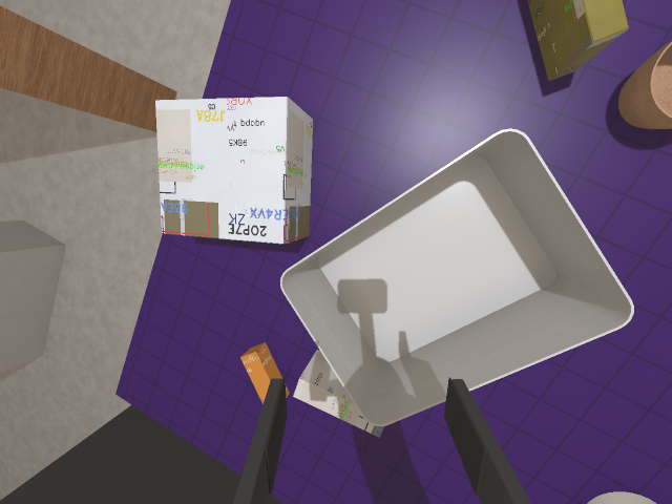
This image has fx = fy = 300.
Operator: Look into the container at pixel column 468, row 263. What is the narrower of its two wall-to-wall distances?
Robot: 165 millimeters
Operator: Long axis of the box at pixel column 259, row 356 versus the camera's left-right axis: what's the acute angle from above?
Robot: 65°
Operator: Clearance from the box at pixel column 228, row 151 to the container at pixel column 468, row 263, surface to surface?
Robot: 24 millimeters
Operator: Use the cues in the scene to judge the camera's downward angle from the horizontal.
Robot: 74°
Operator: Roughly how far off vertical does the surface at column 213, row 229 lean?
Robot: 90°
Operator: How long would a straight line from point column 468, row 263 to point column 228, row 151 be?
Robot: 287 millimeters
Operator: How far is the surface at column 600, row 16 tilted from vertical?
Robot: 90°
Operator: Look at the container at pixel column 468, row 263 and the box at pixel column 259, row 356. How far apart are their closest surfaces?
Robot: 127 millimeters
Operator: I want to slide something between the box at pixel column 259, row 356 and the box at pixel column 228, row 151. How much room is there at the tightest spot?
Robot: 154 millimeters
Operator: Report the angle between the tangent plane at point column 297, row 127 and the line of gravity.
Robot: 0°
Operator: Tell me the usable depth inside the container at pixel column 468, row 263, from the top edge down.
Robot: 114 millimeters
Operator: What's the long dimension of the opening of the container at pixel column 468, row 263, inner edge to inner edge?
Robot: 225 millimeters
